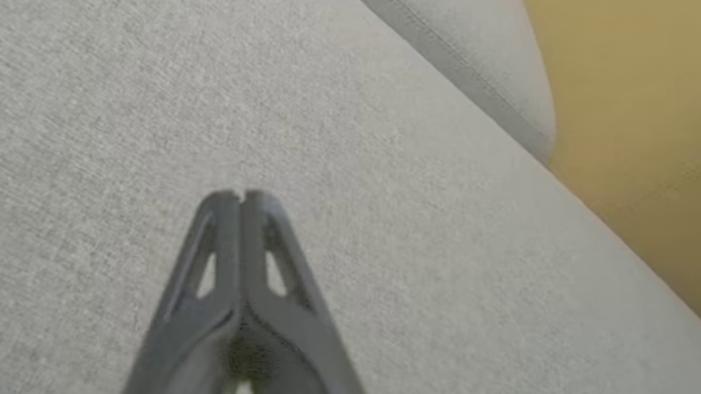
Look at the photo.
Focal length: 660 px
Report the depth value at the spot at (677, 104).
79.1cm
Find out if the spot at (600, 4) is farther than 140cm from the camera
Nope
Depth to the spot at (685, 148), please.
76.5cm
